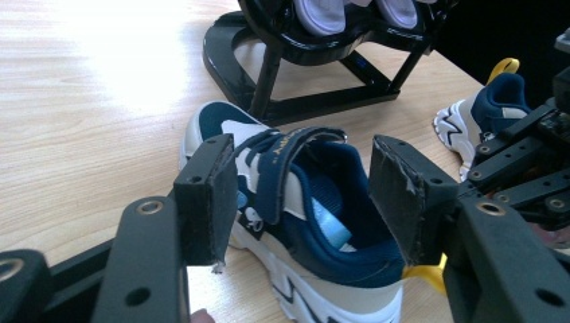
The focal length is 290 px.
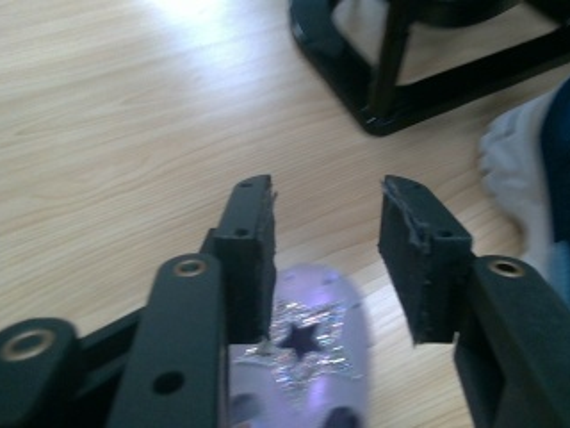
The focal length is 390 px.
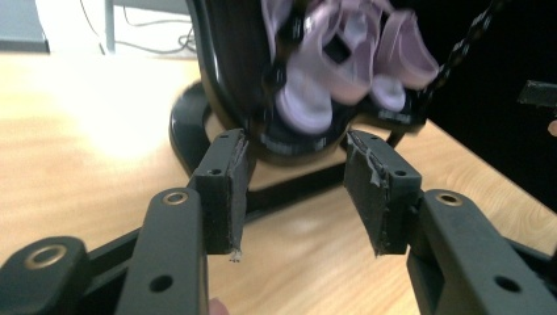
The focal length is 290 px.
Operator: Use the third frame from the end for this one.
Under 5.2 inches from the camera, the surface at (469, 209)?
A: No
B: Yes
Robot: B: Yes
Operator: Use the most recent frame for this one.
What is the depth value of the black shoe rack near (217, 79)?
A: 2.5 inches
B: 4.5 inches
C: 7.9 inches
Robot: C: 7.9 inches
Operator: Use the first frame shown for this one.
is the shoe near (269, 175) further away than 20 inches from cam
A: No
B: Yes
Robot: A: No
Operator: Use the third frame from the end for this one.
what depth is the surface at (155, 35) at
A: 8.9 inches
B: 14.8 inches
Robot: B: 14.8 inches
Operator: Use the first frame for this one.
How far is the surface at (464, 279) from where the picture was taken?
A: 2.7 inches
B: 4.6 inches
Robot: A: 2.7 inches
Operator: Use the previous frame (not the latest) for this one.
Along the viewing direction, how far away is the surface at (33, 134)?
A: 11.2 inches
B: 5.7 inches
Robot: A: 11.2 inches
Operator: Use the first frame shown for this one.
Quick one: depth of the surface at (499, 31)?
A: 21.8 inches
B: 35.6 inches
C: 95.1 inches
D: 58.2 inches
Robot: B: 35.6 inches
